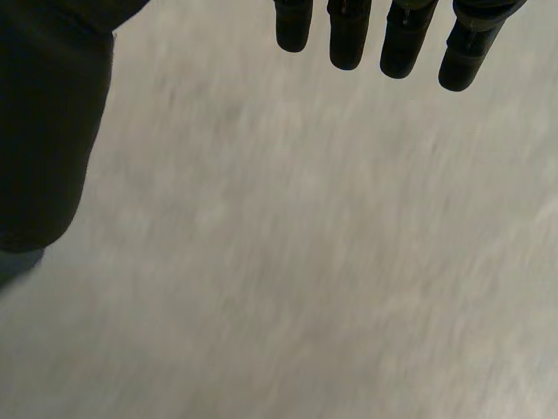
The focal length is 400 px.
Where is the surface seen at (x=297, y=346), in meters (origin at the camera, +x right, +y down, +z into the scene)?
(0.035, 0.264, 0.761)

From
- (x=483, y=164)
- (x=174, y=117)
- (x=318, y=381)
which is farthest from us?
(x=318, y=381)

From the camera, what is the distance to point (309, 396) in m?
0.81

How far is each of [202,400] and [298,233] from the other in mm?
395

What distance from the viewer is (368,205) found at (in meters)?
0.67

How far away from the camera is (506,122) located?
0.66m

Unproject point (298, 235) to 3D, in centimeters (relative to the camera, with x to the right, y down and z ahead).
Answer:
(3.3, 4.4, 67.1)

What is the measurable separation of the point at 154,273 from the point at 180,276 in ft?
0.14

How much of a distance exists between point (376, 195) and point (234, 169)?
244 millimetres

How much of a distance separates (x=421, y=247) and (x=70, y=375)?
0.68 metres

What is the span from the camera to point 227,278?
0.68 m

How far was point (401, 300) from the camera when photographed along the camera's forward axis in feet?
2.50

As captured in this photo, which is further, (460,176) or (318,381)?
(318,381)

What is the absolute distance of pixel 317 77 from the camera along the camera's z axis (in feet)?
1.90

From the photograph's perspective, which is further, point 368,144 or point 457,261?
point 457,261

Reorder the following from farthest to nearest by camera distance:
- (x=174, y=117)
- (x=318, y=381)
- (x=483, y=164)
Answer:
(x=318, y=381), (x=483, y=164), (x=174, y=117)

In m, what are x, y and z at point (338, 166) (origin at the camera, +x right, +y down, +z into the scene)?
(0.096, -0.069, 0.637)

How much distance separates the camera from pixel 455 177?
2.238 feet

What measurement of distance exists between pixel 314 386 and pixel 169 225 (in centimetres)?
45.7

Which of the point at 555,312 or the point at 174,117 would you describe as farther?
the point at 555,312

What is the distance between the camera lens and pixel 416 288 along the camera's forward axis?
757 mm

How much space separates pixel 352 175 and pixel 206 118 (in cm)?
25.0

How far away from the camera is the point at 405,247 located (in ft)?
2.36
